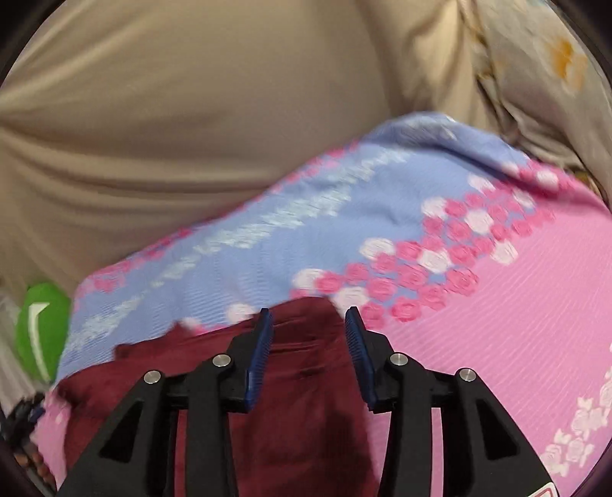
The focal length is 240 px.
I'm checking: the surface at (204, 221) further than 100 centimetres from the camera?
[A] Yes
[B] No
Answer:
[B]
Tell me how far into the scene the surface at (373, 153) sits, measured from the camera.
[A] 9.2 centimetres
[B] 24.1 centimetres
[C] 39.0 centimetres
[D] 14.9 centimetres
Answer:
[C]
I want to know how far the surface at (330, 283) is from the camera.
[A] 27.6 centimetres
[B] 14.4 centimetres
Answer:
[A]
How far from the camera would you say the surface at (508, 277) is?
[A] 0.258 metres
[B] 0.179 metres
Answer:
[B]
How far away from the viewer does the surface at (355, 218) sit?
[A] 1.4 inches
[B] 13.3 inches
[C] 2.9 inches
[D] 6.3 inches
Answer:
[B]
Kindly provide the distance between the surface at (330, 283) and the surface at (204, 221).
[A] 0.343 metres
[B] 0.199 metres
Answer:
[A]
